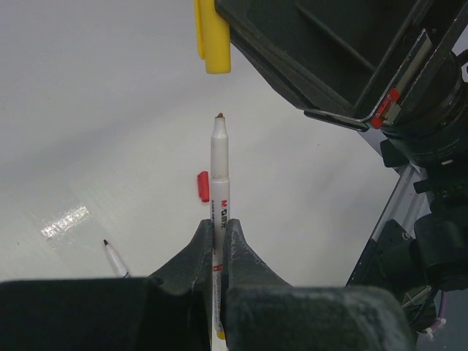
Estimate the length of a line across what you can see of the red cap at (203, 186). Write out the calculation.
True span ≈ 4.3 cm
Endpoints: (202, 171), (204, 202)
Span in pixels = √((204 - 202)² + (202 - 171)²) = 31 px
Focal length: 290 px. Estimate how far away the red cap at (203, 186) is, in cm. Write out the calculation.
Distance = focal length · true span / span in pixels = 290 · 4.3 / 31 = 40.2 cm
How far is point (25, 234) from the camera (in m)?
0.27
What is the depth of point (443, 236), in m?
0.34
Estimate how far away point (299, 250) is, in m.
0.40
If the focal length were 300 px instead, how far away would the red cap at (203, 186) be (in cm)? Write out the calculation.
Distance = focal length · true span / span in pixels = 300 · 4.3 / 31 = 41.6 cm
